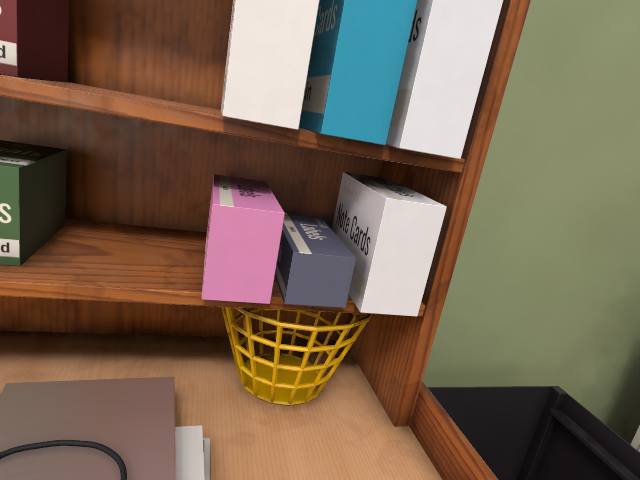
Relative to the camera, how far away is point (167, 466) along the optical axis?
38.6cm

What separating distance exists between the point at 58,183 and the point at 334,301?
0.364 m

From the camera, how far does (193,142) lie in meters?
0.600

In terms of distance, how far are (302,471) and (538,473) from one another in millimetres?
651

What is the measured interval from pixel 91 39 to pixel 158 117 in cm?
25.1

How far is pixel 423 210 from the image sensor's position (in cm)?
44.3

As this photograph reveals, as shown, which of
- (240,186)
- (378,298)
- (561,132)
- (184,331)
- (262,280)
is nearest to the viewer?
(262,280)

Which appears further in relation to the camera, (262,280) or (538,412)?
(538,412)

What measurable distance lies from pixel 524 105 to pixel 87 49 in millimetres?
681

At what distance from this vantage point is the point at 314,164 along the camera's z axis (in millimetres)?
654

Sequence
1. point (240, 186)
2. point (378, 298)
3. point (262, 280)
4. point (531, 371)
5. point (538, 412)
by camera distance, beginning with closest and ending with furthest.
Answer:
point (262, 280)
point (378, 298)
point (240, 186)
point (538, 412)
point (531, 371)

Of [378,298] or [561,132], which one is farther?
[561,132]

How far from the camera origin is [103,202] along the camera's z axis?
59.4 cm

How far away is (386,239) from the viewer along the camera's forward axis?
44.4cm

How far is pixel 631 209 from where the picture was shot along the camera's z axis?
0.877 metres

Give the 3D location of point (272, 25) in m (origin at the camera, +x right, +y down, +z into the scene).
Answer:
(-0.041, -0.184, 0.364)

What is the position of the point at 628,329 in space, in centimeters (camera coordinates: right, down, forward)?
(72.0, 20.9, 99.0)

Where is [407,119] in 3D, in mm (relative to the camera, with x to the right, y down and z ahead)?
(84, -116, 409)

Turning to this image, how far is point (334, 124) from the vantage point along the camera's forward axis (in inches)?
15.85

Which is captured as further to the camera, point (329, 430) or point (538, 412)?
point (538, 412)

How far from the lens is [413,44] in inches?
16.11

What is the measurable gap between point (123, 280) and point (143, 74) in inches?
11.35

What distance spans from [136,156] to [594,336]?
1.017m
